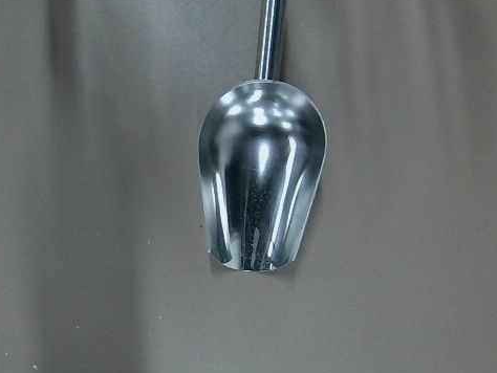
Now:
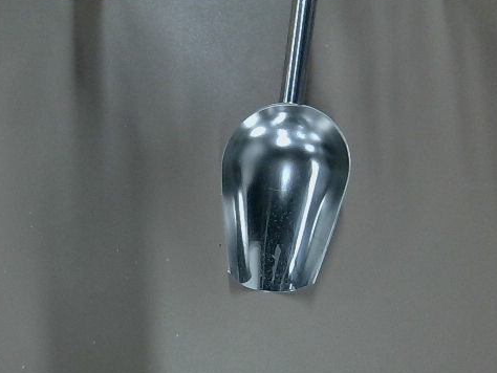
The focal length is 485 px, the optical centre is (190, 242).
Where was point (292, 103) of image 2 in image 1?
[266, 79]
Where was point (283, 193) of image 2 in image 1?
[262, 172]
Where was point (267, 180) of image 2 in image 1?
[245, 159]
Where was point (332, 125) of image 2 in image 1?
[307, 100]
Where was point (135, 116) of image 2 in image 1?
[112, 100]
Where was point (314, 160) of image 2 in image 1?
[291, 138]
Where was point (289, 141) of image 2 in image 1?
[266, 120]
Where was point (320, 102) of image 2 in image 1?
[296, 79]
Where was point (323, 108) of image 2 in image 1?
[298, 84]
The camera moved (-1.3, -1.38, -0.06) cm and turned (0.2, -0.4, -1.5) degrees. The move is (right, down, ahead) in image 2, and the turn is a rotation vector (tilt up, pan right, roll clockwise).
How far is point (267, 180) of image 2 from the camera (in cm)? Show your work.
Same point in image 1: (245, 159)
Lens distortion: small
With the camera's turn undone = (245, 159) rotated by (-0.2, 0.4, 1.5) degrees = (251, 162)
Disparity in y = 162 - 180 = -18 px
Pixels from centre = 162 - 242 = -80 px
Depth = (focal length * move down - pixels from centre * move ahead) / disparity = (485 * (-1.38) - (-80) * (-0.06)) / (-18) = (-669.3 - 4.8) / (-18) = -674.1 / (-18) = 37.5 cm
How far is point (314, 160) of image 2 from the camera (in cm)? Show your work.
Same point in image 1: (291, 138)
Lens distortion: small
With the camera's turn undone = (291, 138) rotated by (-0.2, 0.4, 1.5) degrees = (297, 142)
Disparity in y = 142 - 160 = -18 px
Pixels from centre = 142 - 242 = -100 px
Depth = (focal length * move down - pixels from centre * move ahead) / disparity = (485 * (-1.38) - (-100) * (-0.06)) / (-18) = (-669.3 - 6) / (-18) = -675.3 / (-18) = 37.5 cm
